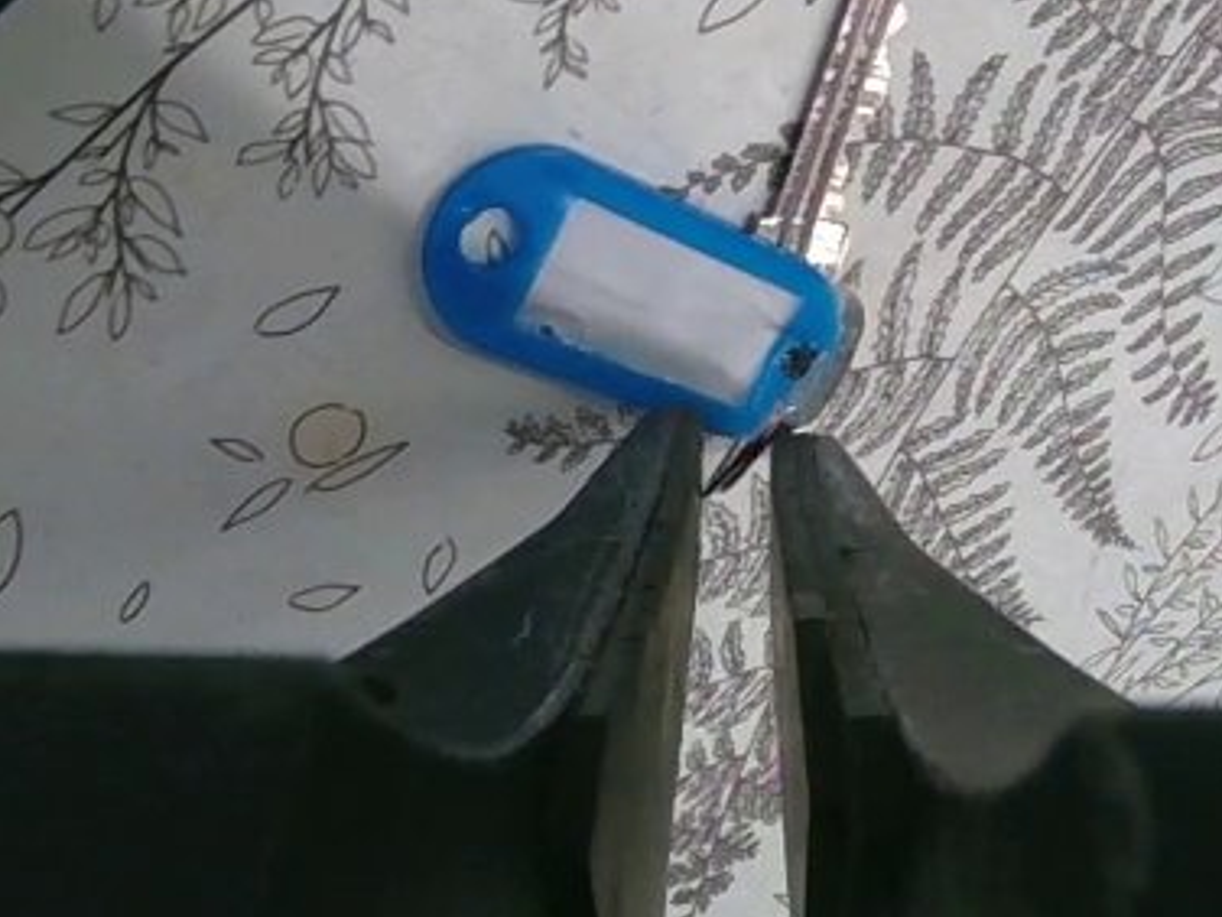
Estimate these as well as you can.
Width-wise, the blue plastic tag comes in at 2 cm.
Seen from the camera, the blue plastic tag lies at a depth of 14 cm.
